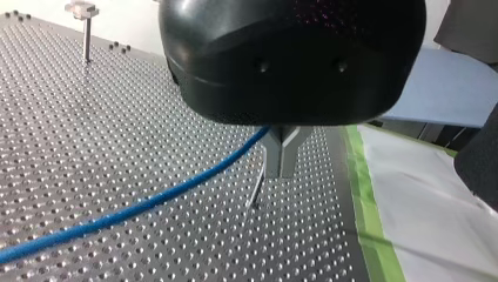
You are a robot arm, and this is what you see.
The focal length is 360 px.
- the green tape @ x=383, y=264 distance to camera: 46.0 cm
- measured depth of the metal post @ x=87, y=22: 68.4 cm
